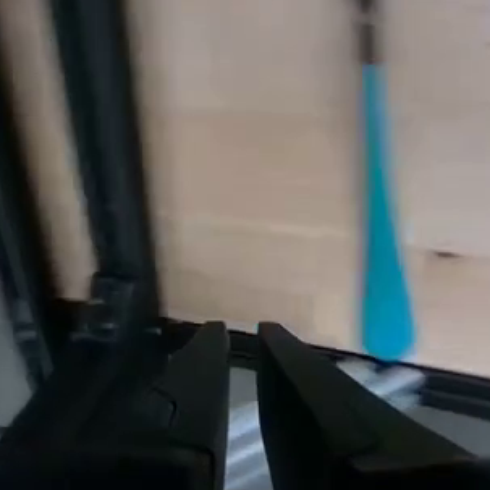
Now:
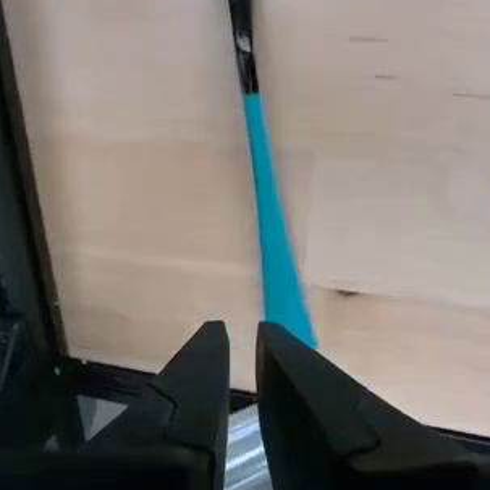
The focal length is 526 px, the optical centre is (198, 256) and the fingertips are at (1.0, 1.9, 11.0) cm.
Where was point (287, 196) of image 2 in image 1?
[395, 165]
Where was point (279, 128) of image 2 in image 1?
[392, 97]
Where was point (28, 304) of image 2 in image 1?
[137, 267]
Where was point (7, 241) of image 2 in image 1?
[123, 208]
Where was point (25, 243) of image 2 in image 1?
[136, 209]
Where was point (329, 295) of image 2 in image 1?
[428, 257]
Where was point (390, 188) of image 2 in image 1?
out of view
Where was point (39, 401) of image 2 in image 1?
[144, 357]
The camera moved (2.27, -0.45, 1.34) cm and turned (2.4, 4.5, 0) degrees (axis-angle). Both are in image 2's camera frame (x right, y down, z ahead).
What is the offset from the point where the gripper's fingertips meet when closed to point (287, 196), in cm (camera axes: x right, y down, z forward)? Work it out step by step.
In image 1: (395, 165)
Lens distortion: small
Corrected for the turn = (395, 165) rotated by (-2.4, -4.5, 0) degrees = (348, 190)
Shift in x = 348 - 287 = 61 px
Pixels from centre = 348 - 198 = 150 px
Depth = (focal length * move right - pixels from centre * move ahead) / shift = (526 * 2.27 - 150 * 1.34) / 61 = (1194.02 - 201) / 61 = 993.02 / 61 = 16.3 cm
Right of the camera = (x - centre x) * depth / focal length = (287 - 198) * 16.3 / 526 = 2.8 cm
Down from the camera = (y - centre y) * depth / focal length = (196 - 256) * 16.3 / 526 = -1.9 cm
Offset = (right, down, depth) - fingertips = (2.8, -1.9, 16.3) - (1.0, 1.9, 11.0) = (1.8, -3.8, 5.3) cm
Between the fingers? no
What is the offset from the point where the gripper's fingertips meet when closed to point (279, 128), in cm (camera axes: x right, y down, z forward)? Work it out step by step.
In image 1: (392, 97)
Lens distortion: small
Corrected for the turn = (392, 97) rotated by (-2.4, -4.5, 0) degrees = (344, 124)
Shift in x = 344 - 279 = 65 px
Pixels from centre = 344 - 198 = 146 px
Depth = (focal length * move right - pixels from centre * move ahead) / shift = (526 * 2.27 - 146 * 1.34) / 65 = (1194.02 - 195.64) / 65 = 998.38 / 65 = 15.4 cm
Right of the camera = (x - centre x) * depth / focal length = (279 - 198) * 15.4 / 526 = 2.4 cm
Down from the camera = (y - centre y) * depth / focal length = (128 - 256) * 15.4 / 526 = -3.7 cm
Offset = (right, down, depth) - fingertips = (2.4, -3.7, 15.4) - (1.0, 1.9, 11.0) = (1.4, -5.6, 4.4) cm
Between the fingers? no
